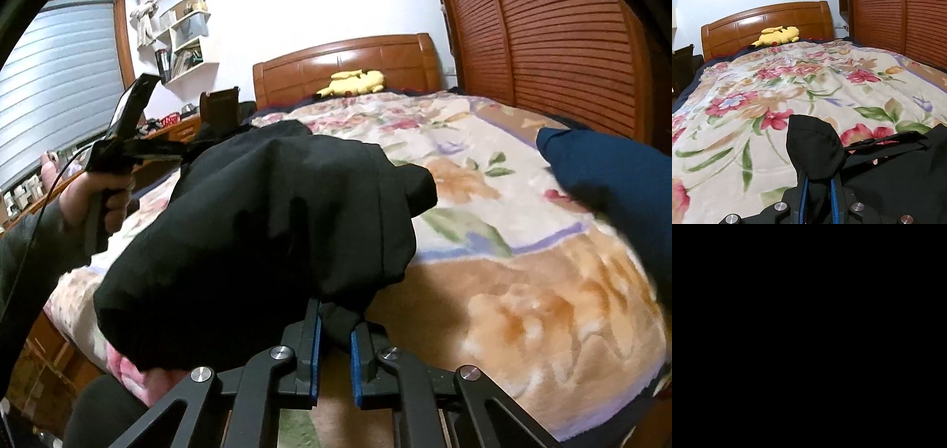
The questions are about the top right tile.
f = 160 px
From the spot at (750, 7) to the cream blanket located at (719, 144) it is 1673 mm.
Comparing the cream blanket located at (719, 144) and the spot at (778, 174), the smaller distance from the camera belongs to the spot at (778, 174).
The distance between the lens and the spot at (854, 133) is 331 mm.
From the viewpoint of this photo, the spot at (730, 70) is 1057 mm away.
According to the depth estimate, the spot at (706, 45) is 1355 mm from the camera.
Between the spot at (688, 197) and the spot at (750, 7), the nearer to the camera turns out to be the spot at (688, 197).
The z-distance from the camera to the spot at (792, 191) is 86 mm.
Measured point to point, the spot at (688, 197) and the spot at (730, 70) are 1025 mm apart.
